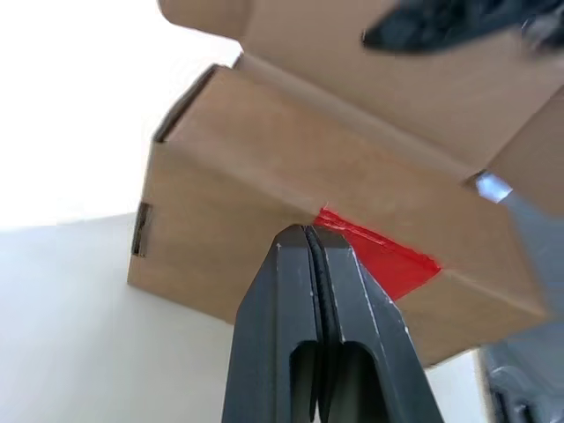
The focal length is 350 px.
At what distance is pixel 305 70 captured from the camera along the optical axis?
168 millimetres

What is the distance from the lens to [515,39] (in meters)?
0.142

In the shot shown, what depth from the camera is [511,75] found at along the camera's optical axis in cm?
15.4

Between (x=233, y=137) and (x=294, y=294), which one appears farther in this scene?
(x=233, y=137)

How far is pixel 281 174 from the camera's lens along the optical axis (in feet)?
0.336

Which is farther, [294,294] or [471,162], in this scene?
[471,162]

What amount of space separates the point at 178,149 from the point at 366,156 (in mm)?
70

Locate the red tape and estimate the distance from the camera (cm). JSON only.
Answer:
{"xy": [387, 259], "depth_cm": 10.4}

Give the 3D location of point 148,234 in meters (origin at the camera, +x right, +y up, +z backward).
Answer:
(-0.044, -0.008, -0.117)

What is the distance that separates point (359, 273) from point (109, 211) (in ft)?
0.454

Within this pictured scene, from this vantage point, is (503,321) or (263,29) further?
(263,29)

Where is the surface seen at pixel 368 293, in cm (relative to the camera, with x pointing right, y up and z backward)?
(1.7, -1.5, -6.5)

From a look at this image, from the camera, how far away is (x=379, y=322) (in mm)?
60

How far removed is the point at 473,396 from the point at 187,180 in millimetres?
182

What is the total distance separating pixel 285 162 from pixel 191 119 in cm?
3.0

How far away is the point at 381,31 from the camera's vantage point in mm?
147

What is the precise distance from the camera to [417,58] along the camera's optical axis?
15.0 centimetres

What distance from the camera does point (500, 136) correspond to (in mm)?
175
